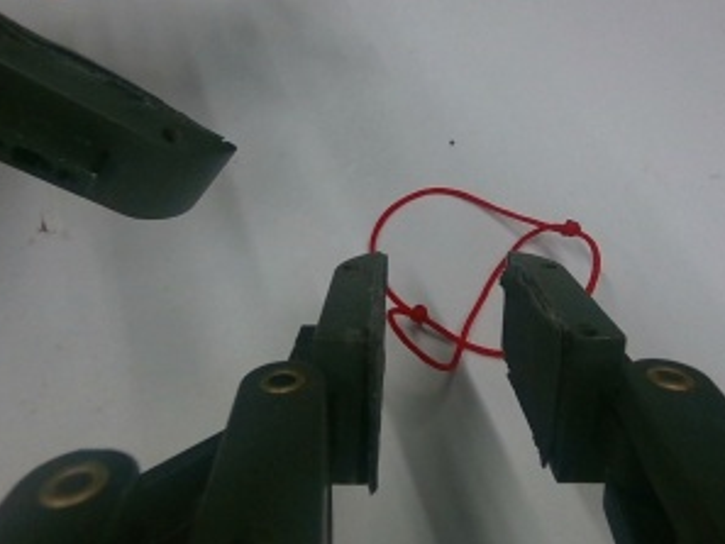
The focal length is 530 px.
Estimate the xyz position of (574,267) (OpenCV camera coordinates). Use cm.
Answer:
(5.6, -0.1, 13.6)

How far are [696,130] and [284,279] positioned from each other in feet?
0.433

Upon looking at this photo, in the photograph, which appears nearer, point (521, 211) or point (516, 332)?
point (516, 332)

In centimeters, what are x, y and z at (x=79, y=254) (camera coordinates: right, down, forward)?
(-7.8, -0.5, 15.3)

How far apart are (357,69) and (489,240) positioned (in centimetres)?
8.0

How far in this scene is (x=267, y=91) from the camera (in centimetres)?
17.9

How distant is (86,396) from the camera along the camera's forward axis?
13.2cm

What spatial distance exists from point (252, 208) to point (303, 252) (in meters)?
0.022

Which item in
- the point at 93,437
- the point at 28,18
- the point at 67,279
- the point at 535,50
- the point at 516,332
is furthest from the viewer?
the point at 28,18

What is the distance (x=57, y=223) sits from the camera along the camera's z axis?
159 mm

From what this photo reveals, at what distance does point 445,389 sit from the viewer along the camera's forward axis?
0.124 meters

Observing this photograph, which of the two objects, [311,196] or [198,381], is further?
[311,196]

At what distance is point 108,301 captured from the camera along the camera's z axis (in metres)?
0.144

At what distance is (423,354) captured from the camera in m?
0.129

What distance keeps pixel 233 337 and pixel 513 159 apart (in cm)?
9.4

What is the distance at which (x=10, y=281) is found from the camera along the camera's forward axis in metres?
0.150

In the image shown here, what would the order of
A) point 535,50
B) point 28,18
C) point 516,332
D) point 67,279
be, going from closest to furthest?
point 516,332, point 67,279, point 535,50, point 28,18

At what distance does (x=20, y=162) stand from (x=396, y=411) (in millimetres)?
88

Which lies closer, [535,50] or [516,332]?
[516,332]

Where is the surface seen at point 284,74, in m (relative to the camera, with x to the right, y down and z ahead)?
(-0.026, -0.068, 0.182)

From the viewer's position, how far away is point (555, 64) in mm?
174

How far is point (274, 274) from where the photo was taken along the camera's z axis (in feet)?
0.472

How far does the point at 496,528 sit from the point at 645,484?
0.187 feet
